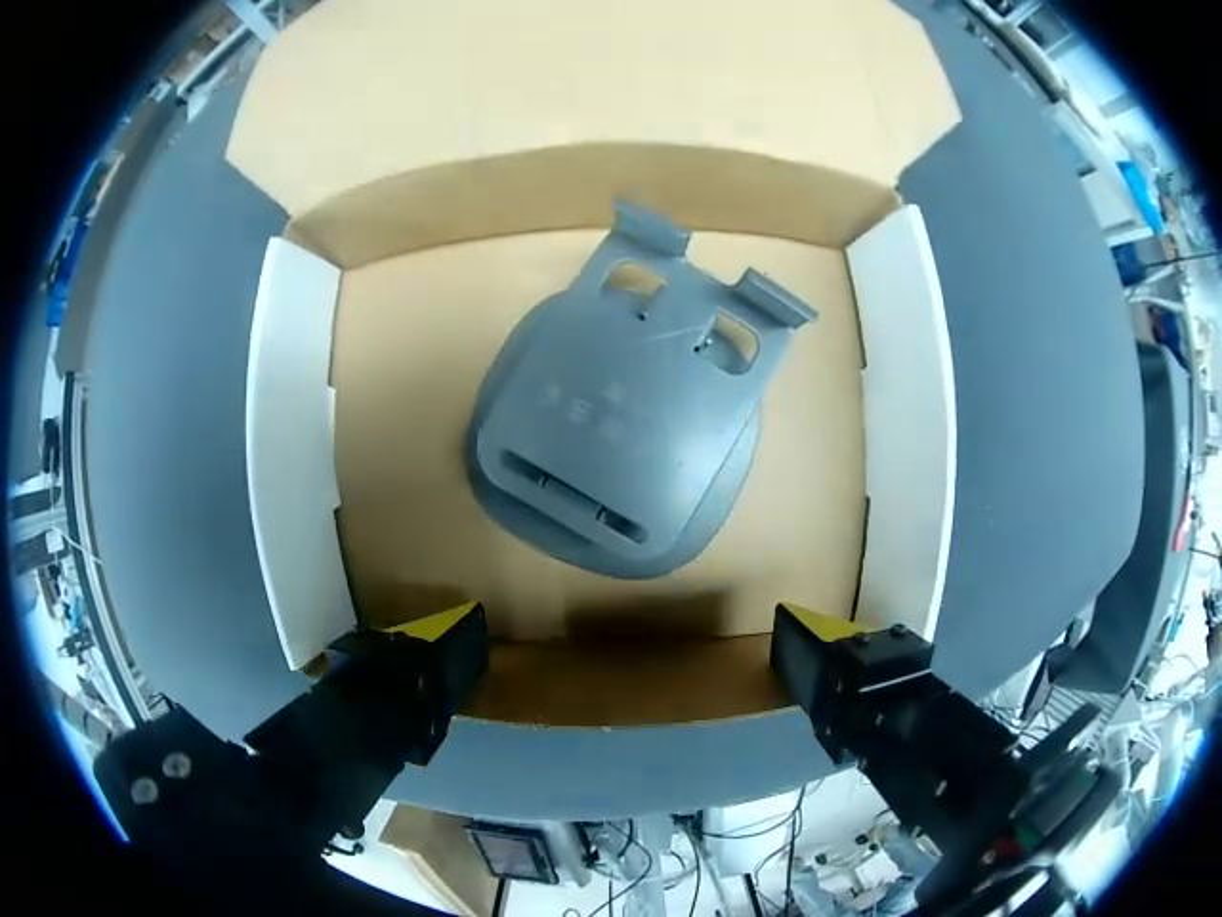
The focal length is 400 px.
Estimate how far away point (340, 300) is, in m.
0.116
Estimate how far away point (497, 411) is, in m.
0.101
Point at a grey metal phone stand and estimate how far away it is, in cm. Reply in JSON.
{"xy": [611, 432], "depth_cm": 10.3}
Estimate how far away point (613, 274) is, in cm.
11.8
